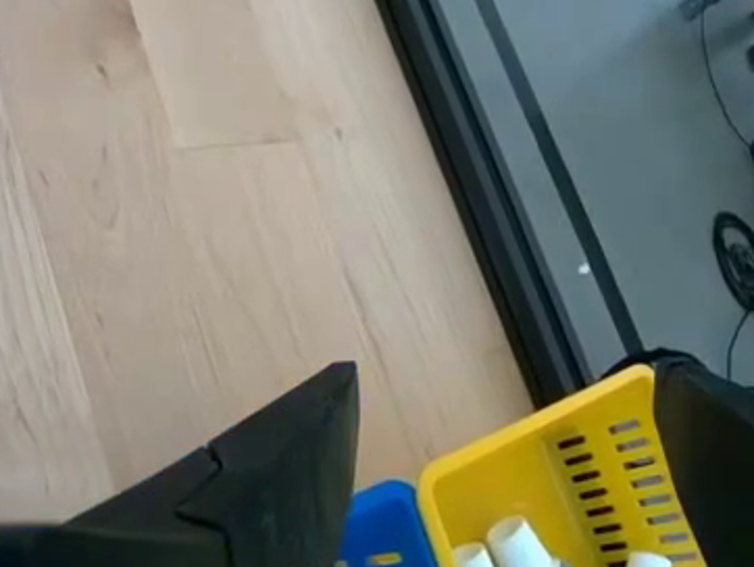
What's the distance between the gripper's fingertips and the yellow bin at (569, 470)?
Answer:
17.1 cm.
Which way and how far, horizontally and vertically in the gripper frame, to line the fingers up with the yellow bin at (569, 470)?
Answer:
Right: 3.9 cm, down: 11.0 cm.
